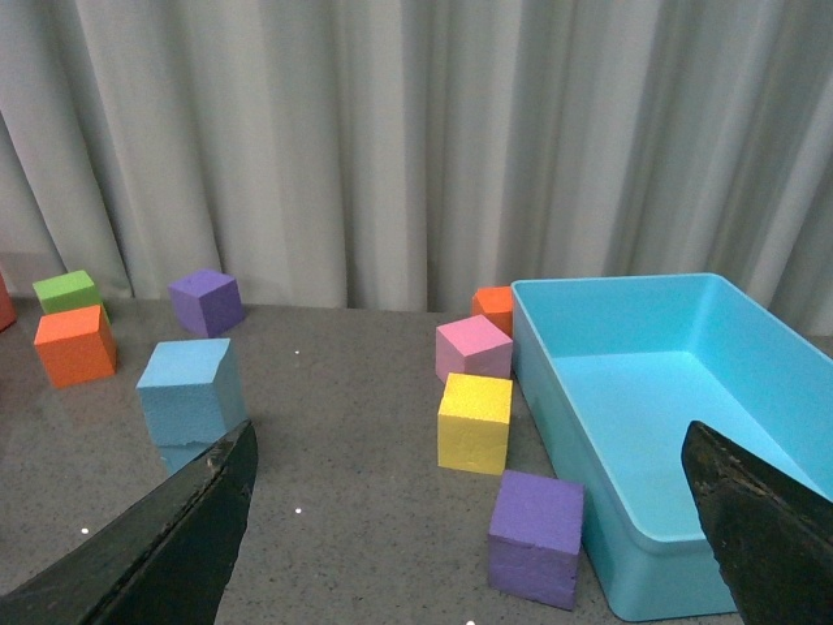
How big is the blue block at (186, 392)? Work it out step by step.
True size ≈ 8.1 cm
Edge pixels: (140, 401), (240, 383)
Size in pixels = sqrt((240 - 140)^2 + (401 - 383)^2) = 102 px
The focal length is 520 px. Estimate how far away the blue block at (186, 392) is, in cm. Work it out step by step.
Distance = focal length * true size / size in pixels = 520 * 8.1 / 102 = 41.3 cm
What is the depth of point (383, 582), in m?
0.370
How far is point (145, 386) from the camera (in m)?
0.379
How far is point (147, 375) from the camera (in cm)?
39.0
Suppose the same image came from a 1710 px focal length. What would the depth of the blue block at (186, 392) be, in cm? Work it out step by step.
Distance = focal length * true size / size in pixels = 1710 * 8.1 / 102 = 135.8 cm
